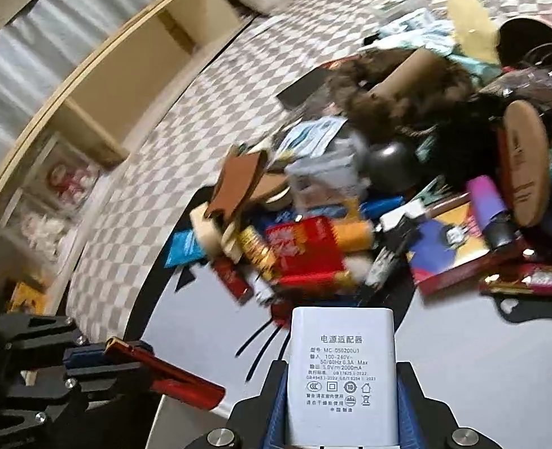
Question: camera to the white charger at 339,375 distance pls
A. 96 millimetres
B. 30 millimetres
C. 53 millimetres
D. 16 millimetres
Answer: A

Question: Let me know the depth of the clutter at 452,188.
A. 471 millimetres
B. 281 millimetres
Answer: B

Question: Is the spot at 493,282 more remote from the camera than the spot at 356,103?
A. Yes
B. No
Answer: B

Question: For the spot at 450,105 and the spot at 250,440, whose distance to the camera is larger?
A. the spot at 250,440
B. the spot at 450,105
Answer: B

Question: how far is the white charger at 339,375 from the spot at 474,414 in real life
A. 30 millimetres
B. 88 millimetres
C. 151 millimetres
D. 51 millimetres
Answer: C

